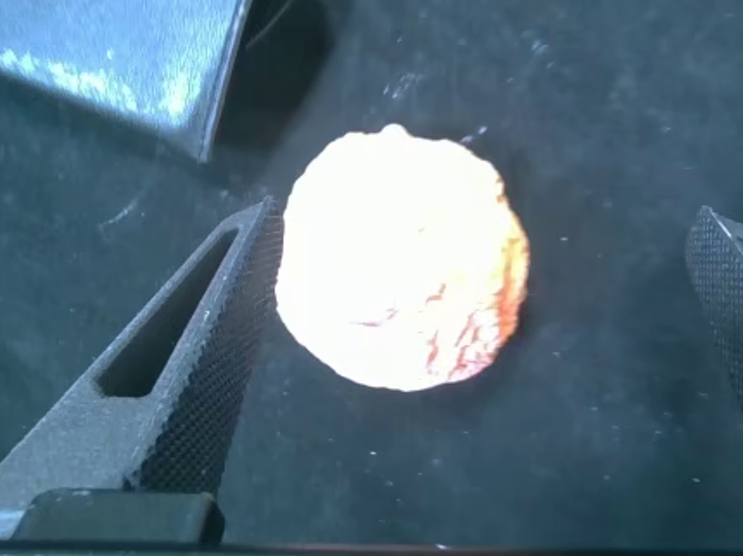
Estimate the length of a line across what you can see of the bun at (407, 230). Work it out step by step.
Actual span ≈ 7.1 cm
Edge pixels: (388, 389), (419, 137)
Span in the image = sqrt((419 - 388)^2 + (389 - 137)^2) = 254 px
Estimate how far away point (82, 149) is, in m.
0.197
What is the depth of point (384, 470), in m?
0.195
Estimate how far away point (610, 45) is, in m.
0.184
